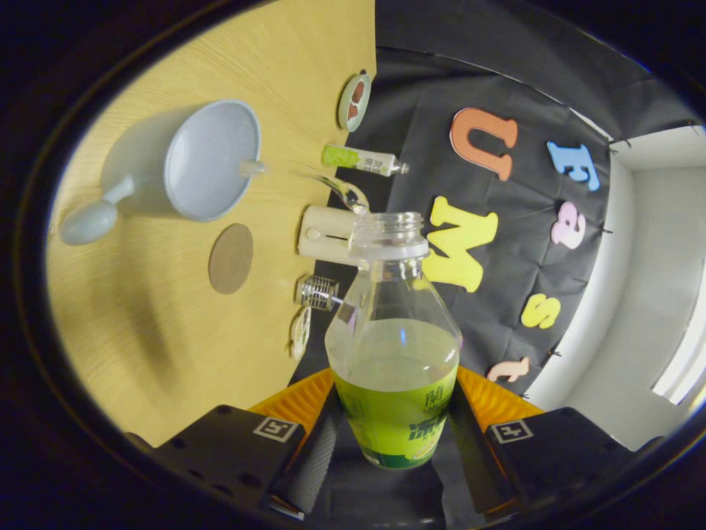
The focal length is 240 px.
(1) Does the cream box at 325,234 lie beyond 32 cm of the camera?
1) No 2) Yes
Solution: 2
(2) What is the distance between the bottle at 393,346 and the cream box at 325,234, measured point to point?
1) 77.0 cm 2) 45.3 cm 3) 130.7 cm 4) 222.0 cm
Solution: 2
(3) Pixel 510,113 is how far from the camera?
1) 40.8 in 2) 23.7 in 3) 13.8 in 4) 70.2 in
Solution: 2
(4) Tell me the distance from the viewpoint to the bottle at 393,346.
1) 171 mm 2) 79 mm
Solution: 2
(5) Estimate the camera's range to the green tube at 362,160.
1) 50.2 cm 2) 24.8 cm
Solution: 1
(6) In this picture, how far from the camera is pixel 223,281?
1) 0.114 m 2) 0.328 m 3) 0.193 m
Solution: 2
